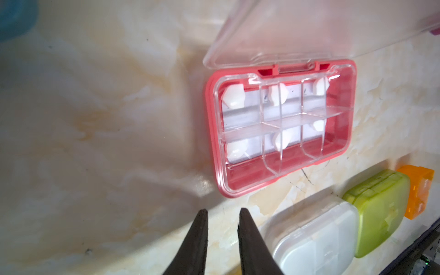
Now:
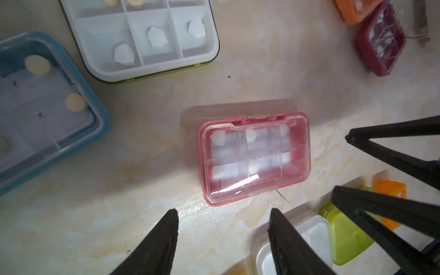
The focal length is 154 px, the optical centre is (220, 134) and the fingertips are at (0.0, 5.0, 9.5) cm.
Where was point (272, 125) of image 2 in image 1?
[308, 80]
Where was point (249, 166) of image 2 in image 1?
[276, 140]
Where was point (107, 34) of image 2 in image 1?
out of view
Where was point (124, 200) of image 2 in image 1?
[77, 170]
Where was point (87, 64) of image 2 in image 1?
out of view
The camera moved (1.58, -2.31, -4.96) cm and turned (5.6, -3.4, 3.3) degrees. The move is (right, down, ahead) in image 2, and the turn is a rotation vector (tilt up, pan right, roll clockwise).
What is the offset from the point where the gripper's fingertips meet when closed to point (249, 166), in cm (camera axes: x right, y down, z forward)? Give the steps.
Same point in image 1: (276, 140)
Lens distortion: small
With the camera's turn undone = (276, 140) rotated by (-5.6, 3.4, -3.3) degrees = (288, 152)
Disparity in x = 288 - 249 = 39 px
Pixels from centre = 288 - 220 = 68 px
Depth = (focal length · move right - pixels from centre · move ahead) / disparity = (154 · 1.58 - 68 · (-4.96)) / 39 = (243.32 - (-337.28)) / 39 = 580.6 / 39 = 14.9 cm
Right of the camera ≈ 2.8 cm
Down from the camera ≈ 2.9 cm
From the fingertips = (right, down, depth) - fingertips = (2.8, 2.9, 14.9) - (0.0, 5.0, 9.5) = (2.8, -2.1, 5.4) cm
Would closing now pinch that exact spot? no
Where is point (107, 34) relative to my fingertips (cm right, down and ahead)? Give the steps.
Same point in image 1: out of view, so can't triangulate
Depth by eye ≈ 10.4 cm
Right of the camera ≈ -7.7 cm
Down from the camera ≈ -6.3 cm
From the fingertips = (right, down, depth) - fingertips = (-7.7, -6.3, 10.4) - (0.0, 5.0, 9.5) = (-7.7, -11.3, 0.9) cm
Would closing now pinch that exact spot? no
